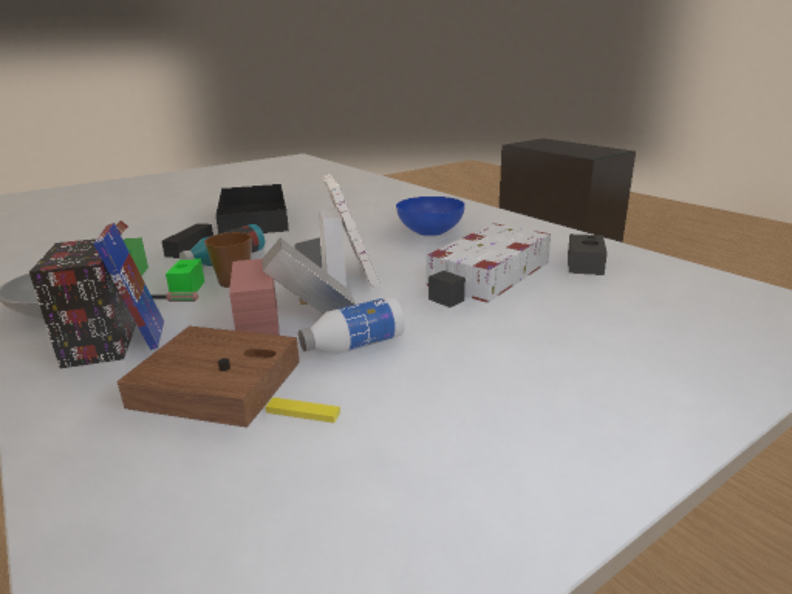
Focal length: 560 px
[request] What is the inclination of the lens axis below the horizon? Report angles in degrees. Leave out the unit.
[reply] 24
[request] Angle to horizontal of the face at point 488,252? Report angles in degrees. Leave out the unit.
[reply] 0
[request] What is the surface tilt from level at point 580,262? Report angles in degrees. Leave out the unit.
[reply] 90
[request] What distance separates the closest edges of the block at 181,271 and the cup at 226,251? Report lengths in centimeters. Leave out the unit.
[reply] 2.1
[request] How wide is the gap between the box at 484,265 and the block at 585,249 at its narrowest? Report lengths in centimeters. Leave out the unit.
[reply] 3.5
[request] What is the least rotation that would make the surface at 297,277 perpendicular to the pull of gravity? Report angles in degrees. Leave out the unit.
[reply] 90
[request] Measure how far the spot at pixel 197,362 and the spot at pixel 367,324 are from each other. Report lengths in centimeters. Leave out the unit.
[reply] 21.7
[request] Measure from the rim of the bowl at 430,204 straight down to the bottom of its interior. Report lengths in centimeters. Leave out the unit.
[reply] 5.9
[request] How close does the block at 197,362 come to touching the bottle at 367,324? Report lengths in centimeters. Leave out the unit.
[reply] 0.7
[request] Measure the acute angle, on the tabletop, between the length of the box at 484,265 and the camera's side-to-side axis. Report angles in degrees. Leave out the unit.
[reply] 51
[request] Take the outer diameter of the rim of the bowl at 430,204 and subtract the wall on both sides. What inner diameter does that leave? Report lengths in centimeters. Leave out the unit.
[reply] 14.7
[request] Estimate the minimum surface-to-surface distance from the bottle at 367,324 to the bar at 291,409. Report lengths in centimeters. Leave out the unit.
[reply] 9.1
